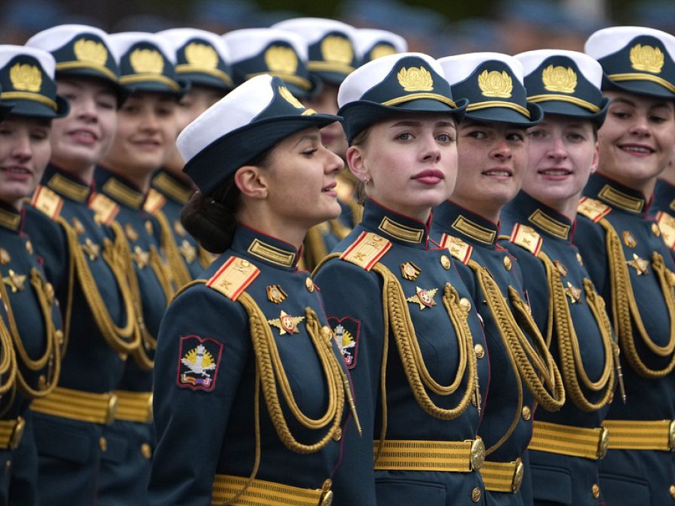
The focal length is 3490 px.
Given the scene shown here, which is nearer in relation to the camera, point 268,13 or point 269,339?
point 269,339

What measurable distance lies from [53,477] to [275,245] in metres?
4.86

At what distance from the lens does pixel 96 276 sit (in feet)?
56.6

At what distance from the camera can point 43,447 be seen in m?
16.7

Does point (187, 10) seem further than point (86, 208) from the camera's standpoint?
Yes

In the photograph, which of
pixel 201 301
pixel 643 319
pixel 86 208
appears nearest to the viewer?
pixel 201 301

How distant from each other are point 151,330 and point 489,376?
5.23m

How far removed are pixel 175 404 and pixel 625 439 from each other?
161 inches

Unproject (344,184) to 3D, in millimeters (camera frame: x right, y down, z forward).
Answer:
(47, -451, 22860)

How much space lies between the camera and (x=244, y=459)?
38.6 feet

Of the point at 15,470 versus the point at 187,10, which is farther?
the point at 187,10

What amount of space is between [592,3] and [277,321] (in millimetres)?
37485

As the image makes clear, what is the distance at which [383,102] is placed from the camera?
1287 cm

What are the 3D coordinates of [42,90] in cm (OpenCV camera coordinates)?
(-139, -76, 1642)

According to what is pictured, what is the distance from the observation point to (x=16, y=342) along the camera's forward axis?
15.3 metres

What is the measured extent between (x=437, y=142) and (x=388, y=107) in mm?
300

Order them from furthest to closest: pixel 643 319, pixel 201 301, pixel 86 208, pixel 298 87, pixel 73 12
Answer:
pixel 73 12
pixel 298 87
pixel 86 208
pixel 643 319
pixel 201 301

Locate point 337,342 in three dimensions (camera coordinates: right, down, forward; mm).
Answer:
(1, 319, 12477)

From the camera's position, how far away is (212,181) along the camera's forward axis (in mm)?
12295

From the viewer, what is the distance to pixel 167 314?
11718 millimetres

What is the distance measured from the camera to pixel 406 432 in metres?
12.6

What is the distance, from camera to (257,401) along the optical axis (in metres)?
11.7

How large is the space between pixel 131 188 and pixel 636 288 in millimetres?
4448
